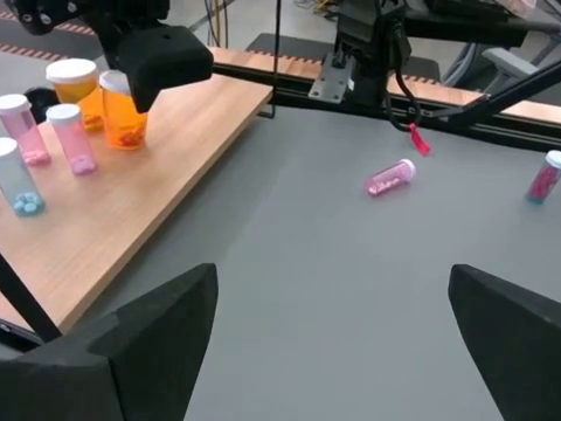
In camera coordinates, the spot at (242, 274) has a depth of 13.6 inches.
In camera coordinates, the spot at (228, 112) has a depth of 18.4 inches.
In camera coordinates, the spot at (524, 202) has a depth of 17.2 inches.
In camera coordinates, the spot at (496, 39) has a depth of 33.1 inches.
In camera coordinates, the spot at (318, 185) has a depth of 17.4 inches.
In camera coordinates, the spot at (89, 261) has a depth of 11.5 inches.
